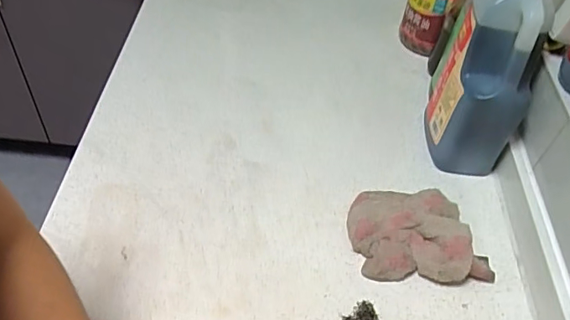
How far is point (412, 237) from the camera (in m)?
0.57
